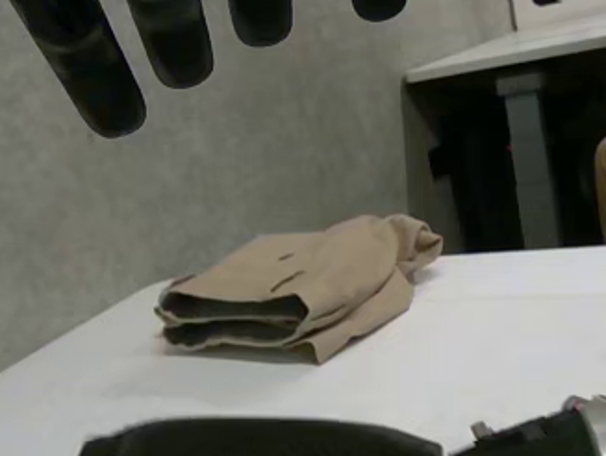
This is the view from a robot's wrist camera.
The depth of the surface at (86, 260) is 95.9 cm.
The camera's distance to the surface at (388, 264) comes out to 70.1 cm.
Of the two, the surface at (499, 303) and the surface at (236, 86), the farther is the surface at (236, 86).
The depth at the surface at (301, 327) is 61.3 cm.
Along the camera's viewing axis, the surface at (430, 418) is 48.9 cm out.
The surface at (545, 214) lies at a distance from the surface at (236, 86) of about 89.1 cm.
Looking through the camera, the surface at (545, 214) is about 176.3 cm away.
